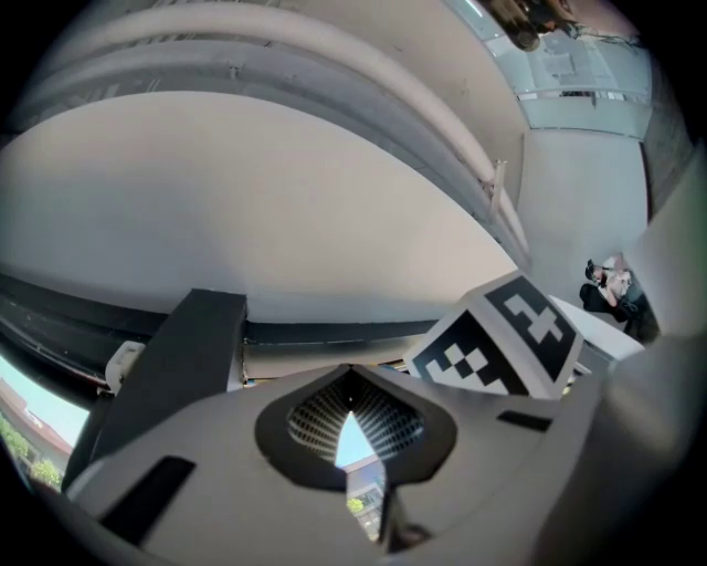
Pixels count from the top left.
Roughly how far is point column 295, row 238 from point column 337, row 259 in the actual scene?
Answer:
around 6.8 centimetres
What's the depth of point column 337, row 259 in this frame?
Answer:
around 24.4 centimetres
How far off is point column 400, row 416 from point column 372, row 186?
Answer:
around 25.8 centimetres
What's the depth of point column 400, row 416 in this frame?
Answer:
around 6.4 centimetres
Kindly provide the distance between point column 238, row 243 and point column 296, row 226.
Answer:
around 7.6 centimetres
